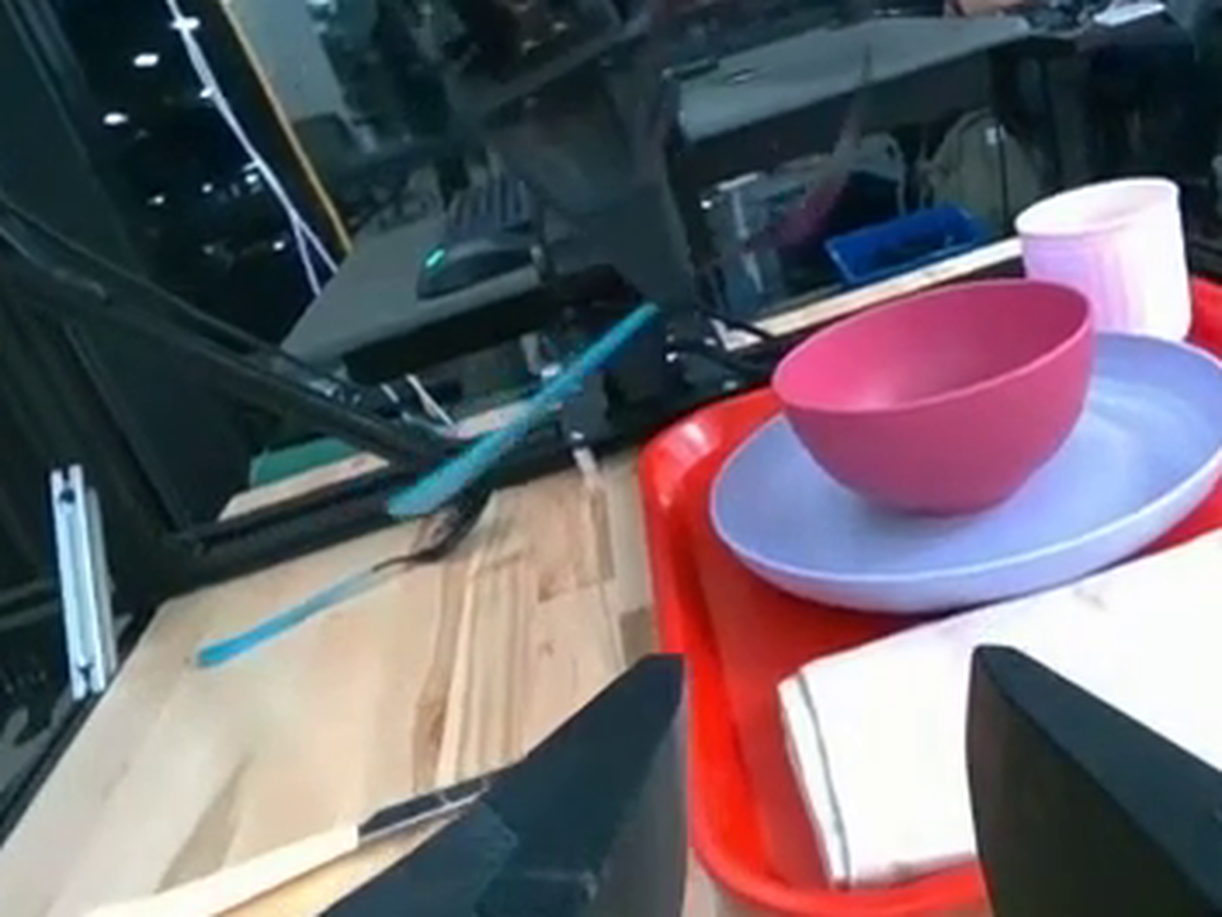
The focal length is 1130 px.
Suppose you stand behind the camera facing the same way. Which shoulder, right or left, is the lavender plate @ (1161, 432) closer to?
right
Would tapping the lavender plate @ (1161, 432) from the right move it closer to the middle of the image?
yes
